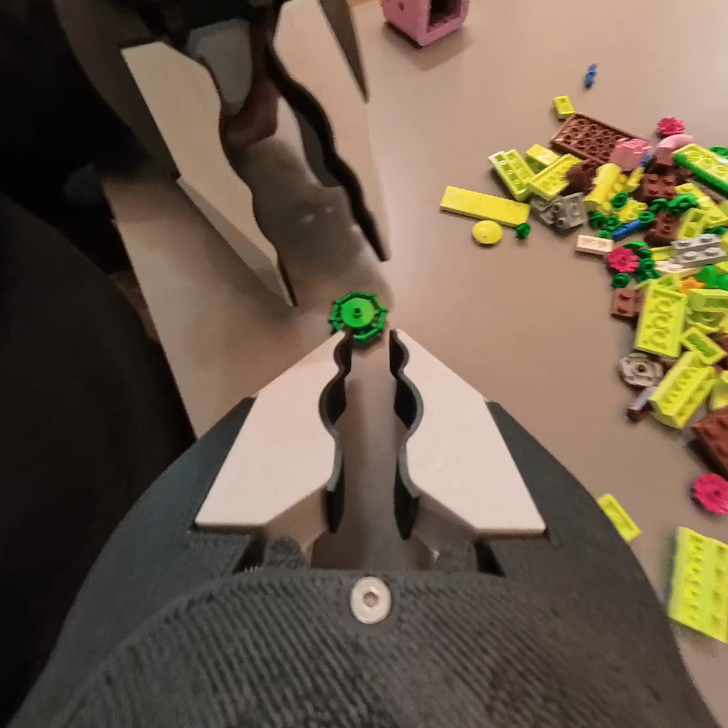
How much greater is the camera distance to point x=524, y=10 than to point x=110, y=26? No need to be exact. -> I'd say 14 cm.
Tell me the distance between the camera and point x=685, y=97. No need to be exact. -> Somewhere near 22 cm.
Let me know the depth of point x=15, y=270. No need to be exact. -> I'd estimate 18 cm.
How much distance separates the camera from point x=573, y=203? No need to be exact. -> 18 cm from the camera.
